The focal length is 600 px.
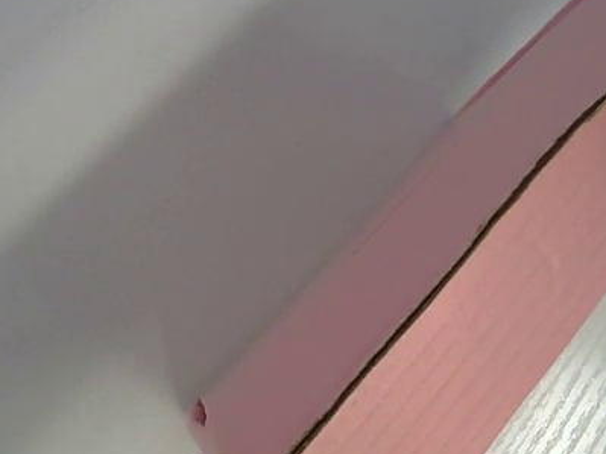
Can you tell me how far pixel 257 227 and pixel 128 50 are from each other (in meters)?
0.09

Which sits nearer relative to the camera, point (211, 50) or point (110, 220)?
point (110, 220)

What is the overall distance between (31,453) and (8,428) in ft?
0.04

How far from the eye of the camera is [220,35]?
0.790 ft

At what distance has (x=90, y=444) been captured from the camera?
19.1 cm

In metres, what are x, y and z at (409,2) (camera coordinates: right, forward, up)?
(0.043, 0.258, 0.092)

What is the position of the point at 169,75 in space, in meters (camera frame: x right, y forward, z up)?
(-0.052, 0.233, 0.059)

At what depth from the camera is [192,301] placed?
210mm

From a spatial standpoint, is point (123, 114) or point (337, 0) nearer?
point (123, 114)

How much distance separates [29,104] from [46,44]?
0.03m

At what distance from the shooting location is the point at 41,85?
0.22 m

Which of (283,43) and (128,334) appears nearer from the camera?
(128,334)

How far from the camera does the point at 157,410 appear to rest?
0.20 m

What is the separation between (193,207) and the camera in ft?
0.72

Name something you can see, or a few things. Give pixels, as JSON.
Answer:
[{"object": "paper box", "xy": [474, 269]}]

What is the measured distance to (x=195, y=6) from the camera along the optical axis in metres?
0.24

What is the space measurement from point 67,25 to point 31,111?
0.129ft

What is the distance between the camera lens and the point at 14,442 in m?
0.19
